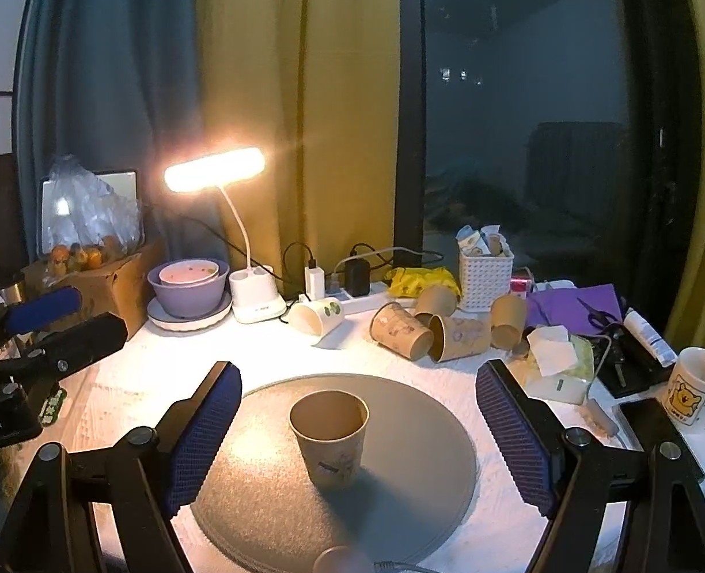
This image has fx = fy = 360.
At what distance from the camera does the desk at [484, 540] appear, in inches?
9.6 in

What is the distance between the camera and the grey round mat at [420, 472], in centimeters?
33.0 cm

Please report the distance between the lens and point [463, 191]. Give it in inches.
30.3 in

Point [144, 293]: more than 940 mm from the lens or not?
no

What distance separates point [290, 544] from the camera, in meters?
0.251 m

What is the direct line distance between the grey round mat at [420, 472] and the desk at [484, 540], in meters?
0.105 m

